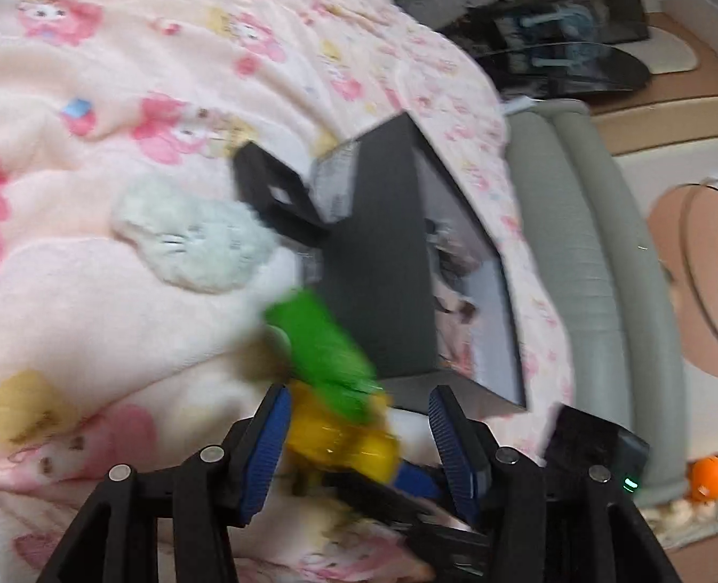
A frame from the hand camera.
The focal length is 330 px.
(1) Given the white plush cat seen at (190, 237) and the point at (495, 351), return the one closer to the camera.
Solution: white plush cat seen at (190, 237)
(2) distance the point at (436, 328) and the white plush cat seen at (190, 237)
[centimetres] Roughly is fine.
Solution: 14
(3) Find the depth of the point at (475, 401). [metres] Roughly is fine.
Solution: 0.27
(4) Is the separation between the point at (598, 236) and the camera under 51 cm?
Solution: no
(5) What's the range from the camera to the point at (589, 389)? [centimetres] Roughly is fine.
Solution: 71
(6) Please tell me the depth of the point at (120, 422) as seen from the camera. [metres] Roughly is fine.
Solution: 0.11
